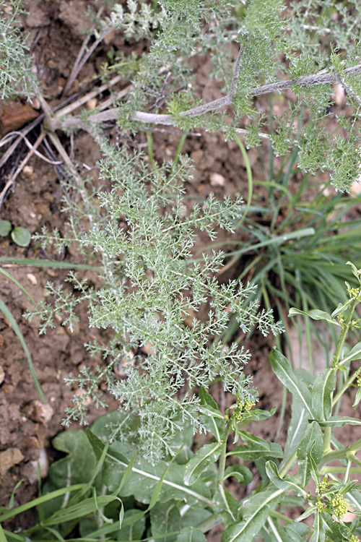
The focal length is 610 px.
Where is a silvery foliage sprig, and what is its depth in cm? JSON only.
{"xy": [154, 298], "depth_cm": 38.6}
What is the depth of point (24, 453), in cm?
49.0
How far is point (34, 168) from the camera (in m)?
0.524
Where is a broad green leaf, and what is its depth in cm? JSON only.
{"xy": [147, 476], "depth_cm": 45.6}
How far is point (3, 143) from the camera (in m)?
0.499
